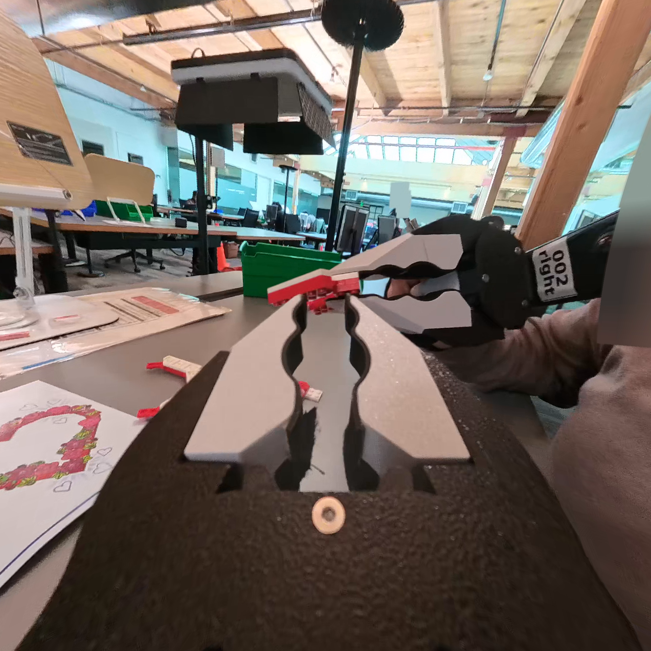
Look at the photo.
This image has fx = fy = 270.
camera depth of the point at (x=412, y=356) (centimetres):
9.3
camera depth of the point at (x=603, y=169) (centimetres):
402.6
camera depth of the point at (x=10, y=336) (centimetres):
31.9
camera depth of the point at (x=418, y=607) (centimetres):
4.0
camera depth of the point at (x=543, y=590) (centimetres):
4.1
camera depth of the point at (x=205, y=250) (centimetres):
74.4
